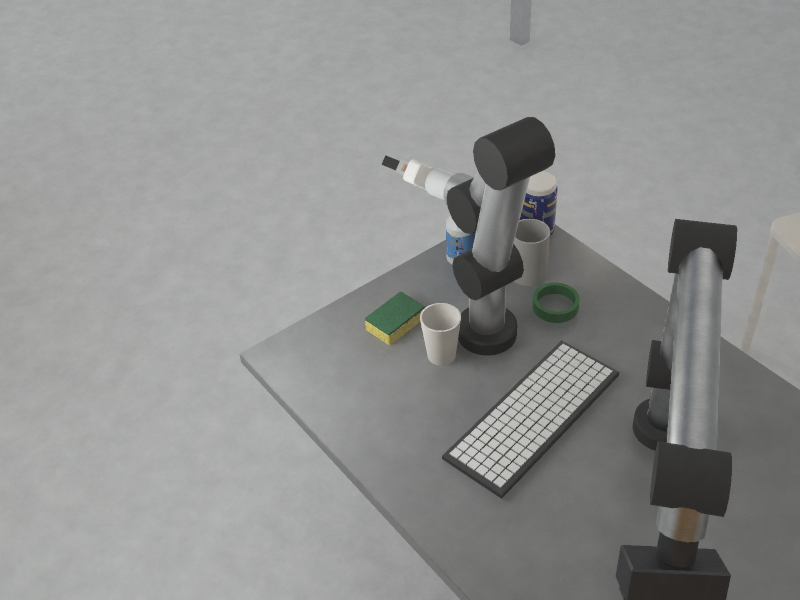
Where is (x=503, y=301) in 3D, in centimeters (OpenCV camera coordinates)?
(19.4, 0.3, 185.8)

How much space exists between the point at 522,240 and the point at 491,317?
0.258m

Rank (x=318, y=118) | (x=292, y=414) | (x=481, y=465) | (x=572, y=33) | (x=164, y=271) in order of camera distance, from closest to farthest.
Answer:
(x=481, y=465)
(x=292, y=414)
(x=164, y=271)
(x=318, y=118)
(x=572, y=33)

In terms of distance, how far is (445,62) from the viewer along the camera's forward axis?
4.109 m

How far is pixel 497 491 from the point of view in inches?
65.45

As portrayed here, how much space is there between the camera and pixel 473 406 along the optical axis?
1816 mm

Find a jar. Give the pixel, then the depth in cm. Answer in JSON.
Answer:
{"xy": [541, 199], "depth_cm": 206.4}

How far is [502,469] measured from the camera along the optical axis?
5.544 feet

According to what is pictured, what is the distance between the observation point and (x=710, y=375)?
126.9 cm

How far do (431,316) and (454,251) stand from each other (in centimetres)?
24.0

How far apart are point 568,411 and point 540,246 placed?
364 mm

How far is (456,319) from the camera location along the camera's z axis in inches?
73.38

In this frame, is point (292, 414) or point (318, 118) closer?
point (292, 414)

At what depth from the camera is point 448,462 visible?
1.721m

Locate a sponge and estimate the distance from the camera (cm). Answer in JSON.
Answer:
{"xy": [394, 318], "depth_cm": 194.3}

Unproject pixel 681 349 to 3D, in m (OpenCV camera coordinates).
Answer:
(0.370, 0.065, 1.304)

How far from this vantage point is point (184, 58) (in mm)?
4238

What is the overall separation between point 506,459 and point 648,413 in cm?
26.0

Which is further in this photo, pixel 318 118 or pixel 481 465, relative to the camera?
pixel 318 118
